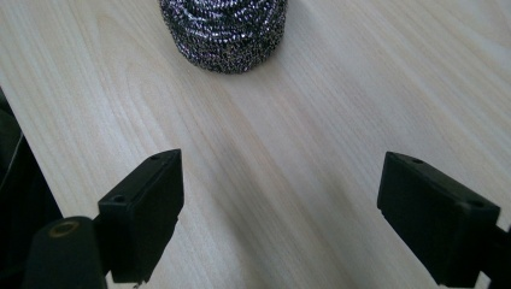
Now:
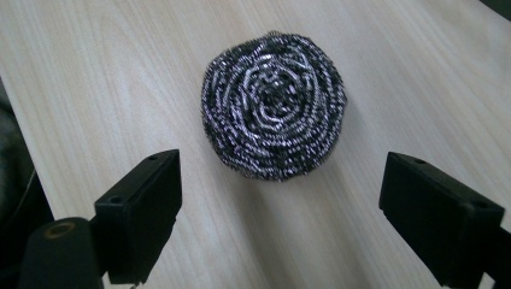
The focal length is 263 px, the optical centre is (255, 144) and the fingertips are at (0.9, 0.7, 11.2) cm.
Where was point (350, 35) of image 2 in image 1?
out of view
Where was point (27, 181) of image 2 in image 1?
[8, 162]
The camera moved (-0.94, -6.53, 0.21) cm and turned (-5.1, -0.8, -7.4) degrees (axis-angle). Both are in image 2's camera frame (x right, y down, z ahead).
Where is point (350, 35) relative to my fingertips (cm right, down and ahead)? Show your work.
Match in image 1: out of view, so can't triangulate
Depth ≈ 13.5 cm
Right of the camera = (x - centre x) × depth / focal length = (350 - 255) × 13.5 / 263 = 4.9 cm
Down from the camera = (y - centre y) × depth / focal length = (35 - 144) × 13.5 / 263 = -5.6 cm
Offset = (right, down, depth) - fingertips = (4.9, -5.6, 13.5) - (0.9, 0.7, 11.2) = (4.0, -6.3, 2.3) cm
Between the fingers? no
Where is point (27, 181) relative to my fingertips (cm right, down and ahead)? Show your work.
Match in image 1: (8, 162)
Lens distortion: small
Corrected for the turn = (8, 162) rotated by (5.1, 0.8, 7.4) degrees = (15, 107)
Parallax in y = 107 - 181 = -74 px
Pixels from centre = 107 - 144 = -37 px
Depth = (focal length × move down - pixels from centre × move ahead) / parallax = (263 × (-6.53) - (-37) × 0.21) / (-74) = (-1717.39 - (-7.77)) / (-74) = -1709.62 / (-74) = 23.1 cm
Right of the camera ≈ -20.3 cm
Down from the camera ≈ 3.3 cm
Offset = (right, down, depth) - fingertips = (-20.3, 3.3, 23.1) - (0.9, 0.7, 11.2) = (-21.2, 2.6, 11.9) cm
Between the fingers? no
